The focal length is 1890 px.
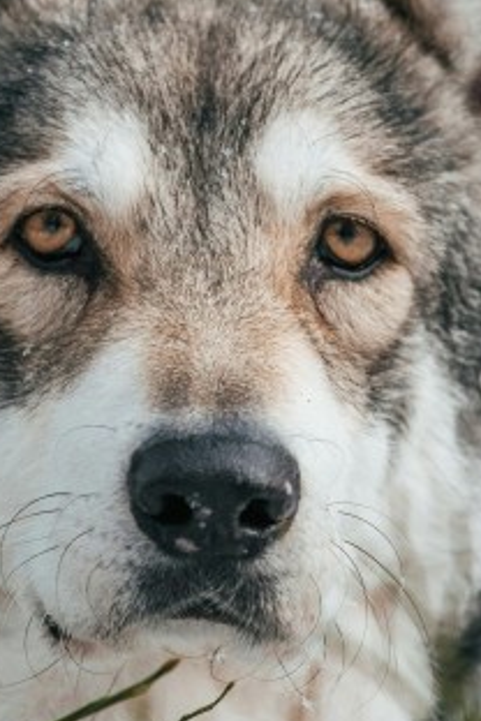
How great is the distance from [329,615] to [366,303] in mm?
543

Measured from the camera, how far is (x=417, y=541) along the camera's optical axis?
3.26 metres

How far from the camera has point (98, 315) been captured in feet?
9.87

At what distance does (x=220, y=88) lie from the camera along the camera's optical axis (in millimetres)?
3220

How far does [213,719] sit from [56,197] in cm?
90

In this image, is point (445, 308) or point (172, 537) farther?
point (445, 308)

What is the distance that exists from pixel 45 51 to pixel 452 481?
3.41 ft

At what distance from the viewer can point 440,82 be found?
3.52 metres

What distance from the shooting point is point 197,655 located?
113 inches

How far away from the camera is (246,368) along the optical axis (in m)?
2.80

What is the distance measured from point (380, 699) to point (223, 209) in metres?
0.89

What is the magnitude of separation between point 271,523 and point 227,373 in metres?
0.23

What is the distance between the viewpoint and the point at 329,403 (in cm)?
296

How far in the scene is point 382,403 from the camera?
315cm

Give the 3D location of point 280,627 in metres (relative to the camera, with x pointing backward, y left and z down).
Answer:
(-2.84, -0.06, 0.40)

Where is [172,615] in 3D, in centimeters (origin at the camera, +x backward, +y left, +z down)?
(-280, 10, 38)

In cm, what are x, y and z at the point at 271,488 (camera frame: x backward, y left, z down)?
(-267, -4, 18)

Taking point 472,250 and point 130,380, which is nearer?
point 130,380

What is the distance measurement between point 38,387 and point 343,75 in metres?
0.82

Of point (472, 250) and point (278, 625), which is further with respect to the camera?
point (472, 250)

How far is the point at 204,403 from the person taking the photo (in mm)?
2709
